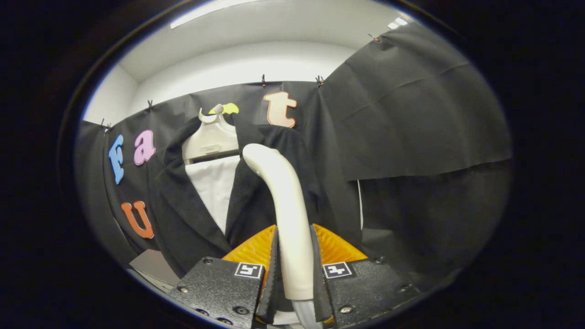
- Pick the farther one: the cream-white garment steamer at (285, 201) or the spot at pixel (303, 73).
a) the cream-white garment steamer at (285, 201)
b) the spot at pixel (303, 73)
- b
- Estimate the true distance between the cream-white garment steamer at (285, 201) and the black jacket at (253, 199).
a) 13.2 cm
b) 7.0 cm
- a
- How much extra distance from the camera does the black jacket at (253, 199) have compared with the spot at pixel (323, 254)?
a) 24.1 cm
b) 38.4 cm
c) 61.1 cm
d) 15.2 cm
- d
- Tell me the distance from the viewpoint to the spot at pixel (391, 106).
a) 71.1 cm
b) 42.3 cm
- b
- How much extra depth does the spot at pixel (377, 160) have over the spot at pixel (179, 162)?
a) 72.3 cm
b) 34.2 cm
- b
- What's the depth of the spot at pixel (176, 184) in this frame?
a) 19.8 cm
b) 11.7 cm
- a
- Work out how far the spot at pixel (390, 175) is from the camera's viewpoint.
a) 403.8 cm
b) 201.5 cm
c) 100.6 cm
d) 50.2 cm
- d
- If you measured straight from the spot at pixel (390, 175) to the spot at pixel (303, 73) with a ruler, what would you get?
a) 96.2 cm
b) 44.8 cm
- a
